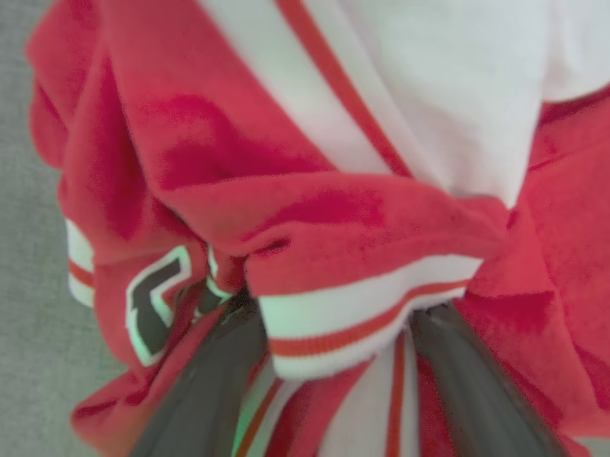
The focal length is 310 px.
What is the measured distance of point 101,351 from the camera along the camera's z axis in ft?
0.367

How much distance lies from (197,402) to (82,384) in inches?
3.11

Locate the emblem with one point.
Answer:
(154, 305)

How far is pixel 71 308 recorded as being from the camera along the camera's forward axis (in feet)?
0.362

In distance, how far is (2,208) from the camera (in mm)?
106

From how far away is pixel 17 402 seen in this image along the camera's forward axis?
11.9 centimetres

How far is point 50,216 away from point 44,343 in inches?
1.76

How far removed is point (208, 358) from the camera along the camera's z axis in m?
0.069

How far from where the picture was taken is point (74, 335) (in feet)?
0.367

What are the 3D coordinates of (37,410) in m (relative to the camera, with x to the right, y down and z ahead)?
(-0.096, 0.065, 0.118)

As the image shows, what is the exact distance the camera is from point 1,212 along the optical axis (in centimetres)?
10.6

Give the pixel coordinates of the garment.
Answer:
(601, 253)

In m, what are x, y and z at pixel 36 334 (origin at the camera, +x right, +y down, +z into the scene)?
(-0.091, 0.036, 0.113)

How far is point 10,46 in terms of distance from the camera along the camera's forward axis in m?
0.098
